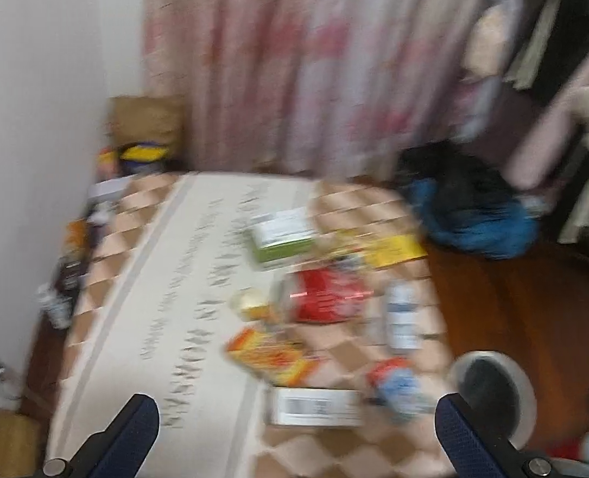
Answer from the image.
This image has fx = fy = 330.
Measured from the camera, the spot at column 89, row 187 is 102.7 centimeters away.
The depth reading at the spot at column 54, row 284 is 80.8 centimeters.
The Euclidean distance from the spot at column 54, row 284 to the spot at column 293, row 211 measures 79.4 centimeters.
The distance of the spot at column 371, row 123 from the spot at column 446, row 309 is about 79.9 centimeters.
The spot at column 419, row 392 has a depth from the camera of 39.5 centimeters.
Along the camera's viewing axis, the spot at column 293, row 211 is 51.3 centimeters out.
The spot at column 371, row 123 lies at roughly 131.5 centimeters from the camera.
